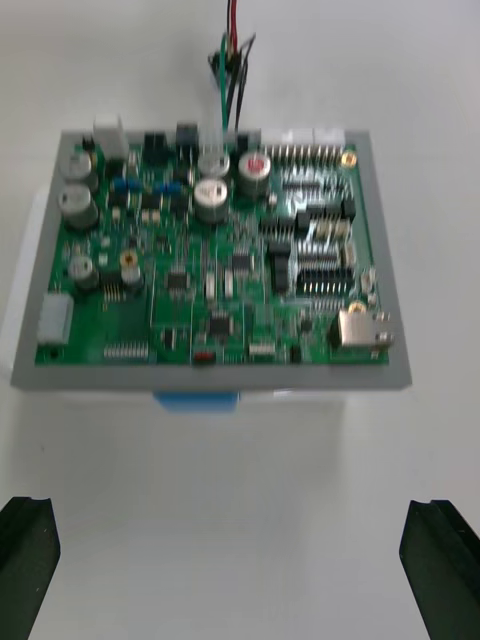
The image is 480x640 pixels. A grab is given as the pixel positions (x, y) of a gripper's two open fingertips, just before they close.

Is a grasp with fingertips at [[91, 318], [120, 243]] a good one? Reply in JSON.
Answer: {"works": true}

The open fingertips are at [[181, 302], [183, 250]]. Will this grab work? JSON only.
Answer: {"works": false, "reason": "misses"}

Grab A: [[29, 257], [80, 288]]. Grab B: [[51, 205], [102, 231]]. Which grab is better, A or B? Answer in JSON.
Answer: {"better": "B", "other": "misses"}

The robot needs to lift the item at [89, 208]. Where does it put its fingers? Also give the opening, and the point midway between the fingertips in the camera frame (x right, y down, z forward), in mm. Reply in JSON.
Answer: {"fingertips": [[33, 232], [128, 191]], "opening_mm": 55, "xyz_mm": [-83, -60, 214]}

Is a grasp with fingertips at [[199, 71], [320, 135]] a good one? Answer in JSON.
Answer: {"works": false, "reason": "slips"}

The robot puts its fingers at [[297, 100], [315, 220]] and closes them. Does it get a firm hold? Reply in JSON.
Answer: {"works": false, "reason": "slips"}

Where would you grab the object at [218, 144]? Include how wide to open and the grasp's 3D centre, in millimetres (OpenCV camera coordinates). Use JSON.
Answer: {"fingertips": [[245, 120], [248, 210]], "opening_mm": 64, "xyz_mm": [7, -91, 225]}

